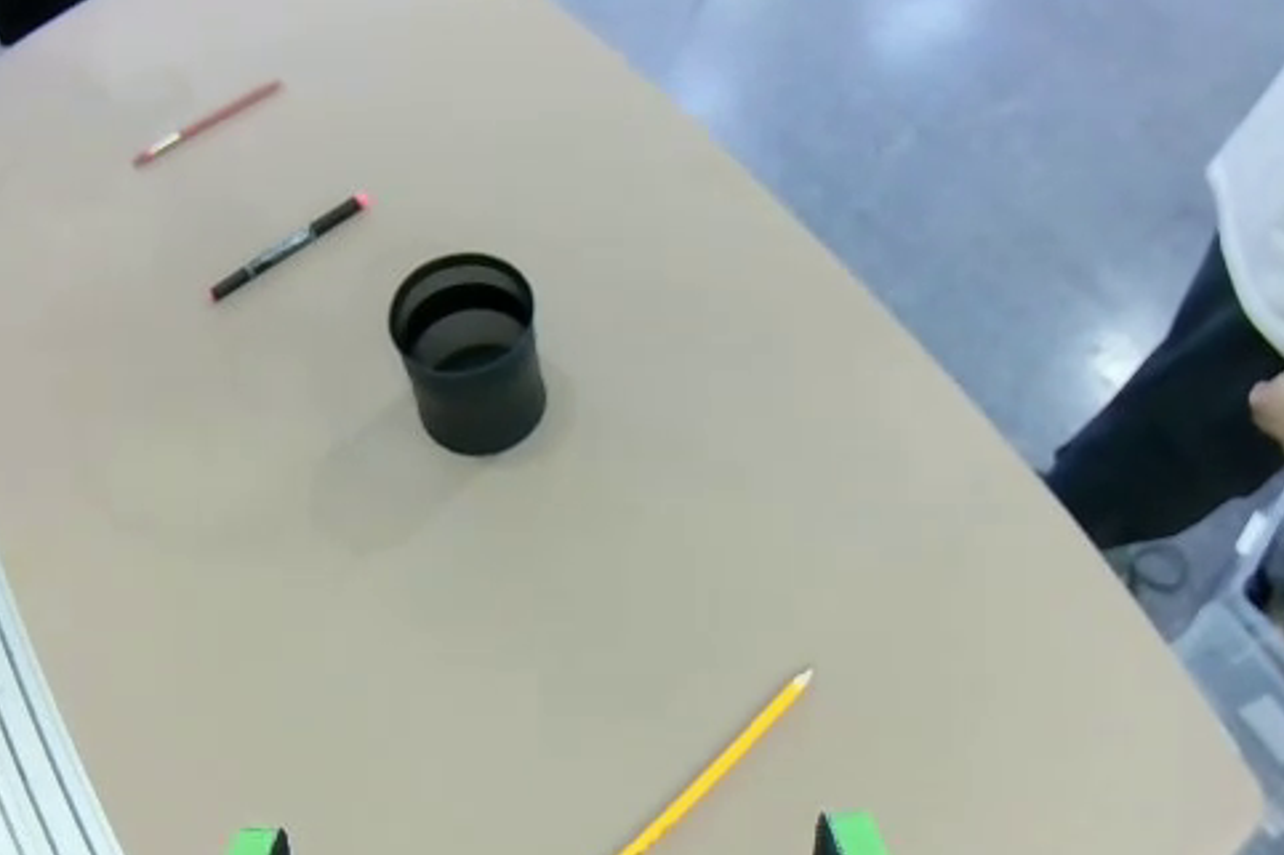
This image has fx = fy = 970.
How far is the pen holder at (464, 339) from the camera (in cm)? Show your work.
Real span ≈ 11.9 cm
Edges: (454, 257), (479, 453)
Apparent span = √((479 - 454)² + (453 - 257)²) = 198 px
Distance from the camera = focal length · real span / apparent span = 970 · 11.9 / 198 = 58.3 cm
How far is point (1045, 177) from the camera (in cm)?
180.8
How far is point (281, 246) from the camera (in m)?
0.661
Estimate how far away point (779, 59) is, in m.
1.970
